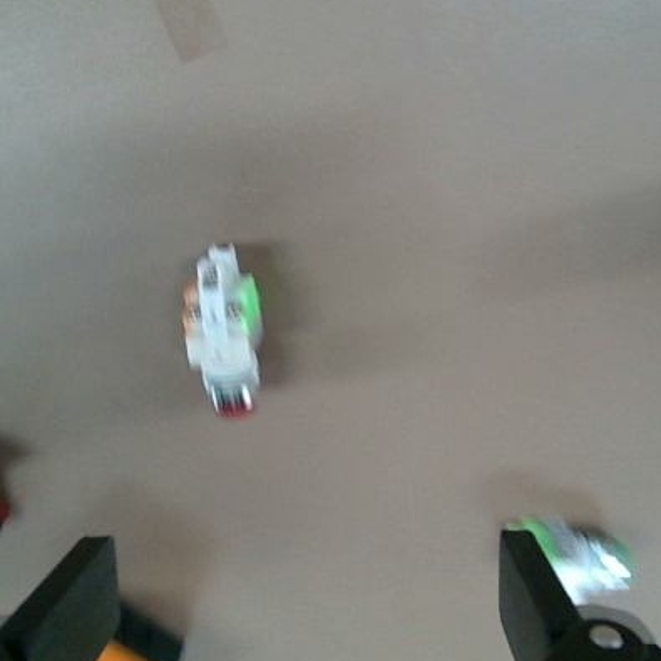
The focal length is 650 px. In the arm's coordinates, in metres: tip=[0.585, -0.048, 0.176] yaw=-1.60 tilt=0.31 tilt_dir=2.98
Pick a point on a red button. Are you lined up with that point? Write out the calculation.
Red button: pixel (236, 410)
Where the gripper would land: (346, 288)
Error right in the picture ≈ -0.055 m
Error up in the picture ≈ -0.055 m
Picture right, in the arm's axes = (cos(yaw), sin(yaw)) = (cos(-1.60), sin(-1.60)) = (-0.029, -1.000)
Picture up, in the arm's axes = (-sin(yaw), cos(yaw)) = (1.000, -0.029)
Move = error right × picture right + error up × picture up = -0.055 × (-0.029, -1.000) + (-0.055) × (1.000, -0.029) = (-0.053, 0.057) m
New position = tip + move = (0.585, -0.048) + (-0.053, 0.057) = (0.532, 0.009) m
Length of the move = √((-0.053)² + 0.057²) = 0.078 m
Lined up (within 0.02 m)? 0.078 ≥ 0.02, so no
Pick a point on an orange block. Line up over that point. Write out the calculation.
Orange block: pixel (133, 660)
Where the gripper would land: (346, 288)
Error right in the picture ≈ -0.134 m
Error up in the picture ≈ -0.229 m
Picture right, in the arm's axes = (cos(yaw), sin(yaw)) = (cos(-1.60), sin(-1.60)) = (-0.029, -1.000)
Picture up, in the arm's axes = (-sin(yaw), cos(yaw)) = (1.000, -0.029)
Move = error right × picture right + error up × picture up = -0.134 × (-0.029, -1.000) + (-0.229) × (1.000, -0.029) = (-0.225, 0.141) m
New position = tip + move = (0.585, -0.048) + (-0.225, 0.141) = (0.360, 0.093) m
Length of the move = √((-0.225)² + 0.141²) = 0.266 m
Lined up before the move (within 0.02 m)? 0.266 ≥ 0.02, so no
